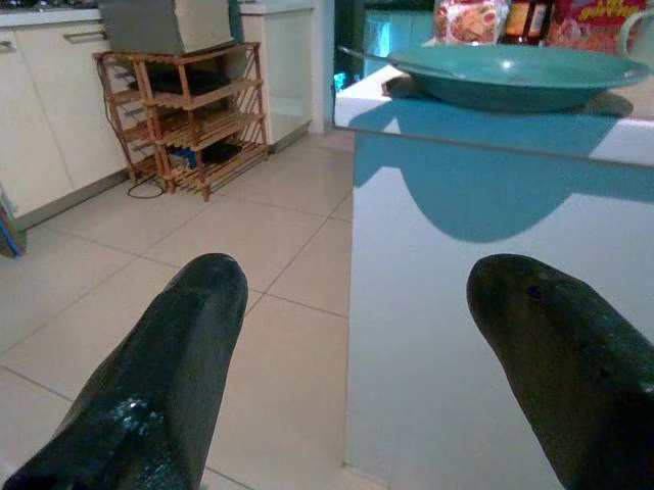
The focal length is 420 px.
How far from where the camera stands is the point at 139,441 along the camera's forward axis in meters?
0.054

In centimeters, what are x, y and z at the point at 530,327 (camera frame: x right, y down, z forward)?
(3.8, 1.7, 7.9)

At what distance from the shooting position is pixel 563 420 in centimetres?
7.1

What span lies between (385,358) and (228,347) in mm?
593

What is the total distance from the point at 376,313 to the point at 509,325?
0.529 m

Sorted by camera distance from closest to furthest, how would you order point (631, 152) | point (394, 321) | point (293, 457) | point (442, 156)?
point (631, 152) < point (442, 156) < point (394, 321) < point (293, 457)

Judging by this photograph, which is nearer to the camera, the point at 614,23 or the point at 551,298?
the point at 551,298

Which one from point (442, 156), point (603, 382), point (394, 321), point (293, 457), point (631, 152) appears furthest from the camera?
point (293, 457)

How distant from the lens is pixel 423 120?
418 mm

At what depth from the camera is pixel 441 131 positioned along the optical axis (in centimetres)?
41.7

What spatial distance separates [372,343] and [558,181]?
13.99 inches

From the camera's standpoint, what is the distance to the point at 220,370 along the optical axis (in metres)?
0.084

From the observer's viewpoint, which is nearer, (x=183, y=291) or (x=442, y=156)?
(x=183, y=291)

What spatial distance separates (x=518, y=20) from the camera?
0.690 m

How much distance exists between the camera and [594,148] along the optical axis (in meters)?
0.371

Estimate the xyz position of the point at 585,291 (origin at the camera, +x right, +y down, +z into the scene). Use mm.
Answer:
(46, 9, 75)

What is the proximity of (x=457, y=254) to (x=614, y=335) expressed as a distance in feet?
1.479

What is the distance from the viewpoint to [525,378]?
0.083m

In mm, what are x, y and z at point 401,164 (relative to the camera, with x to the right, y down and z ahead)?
(82, -84, 471)

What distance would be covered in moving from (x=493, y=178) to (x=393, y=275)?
18.5cm

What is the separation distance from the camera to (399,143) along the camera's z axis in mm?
458

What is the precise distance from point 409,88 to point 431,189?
0.112m

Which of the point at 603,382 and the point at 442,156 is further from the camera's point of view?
the point at 442,156
